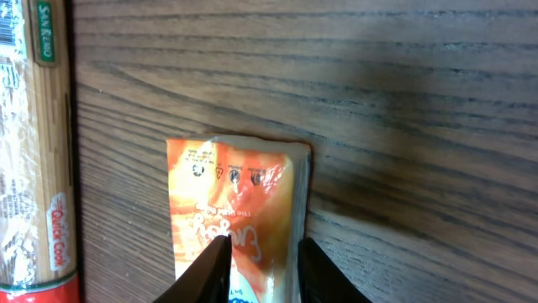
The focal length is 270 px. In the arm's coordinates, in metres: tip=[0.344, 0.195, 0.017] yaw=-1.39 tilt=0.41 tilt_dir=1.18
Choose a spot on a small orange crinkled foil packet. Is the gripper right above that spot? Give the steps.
Small orange crinkled foil packet: pixel (238, 176)
Going straight down, the gripper lands at: (267, 248)
Gap right in the image ~ -0.012 m
Gap up in the image ~ 0.025 m
Image right, in the arm's axes = (cos(yaw), sin(yaw)) = (cos(-1.39), sin(-1.39)) = (0.180, -0.984)
Image up, in the arm's axes = (-sin(yaw), cos(yaw)) = (0.984, 0.180)
Move = gap right * image right + gap up * image up = -0.012 * (0.180, -0.984) + 0.025 * (0.984, 0.180) = (0.022, 0.016) m
Goal = tip + move = (0.344, 0.195) + (0.022, 0.016) = (0.366, 0.211) m
Distance to move = sqrt(0.022**2 + 0.016**2) = 0.027 m
Lined up (within 0.02 m)? 0.027 >= 0.02, so no
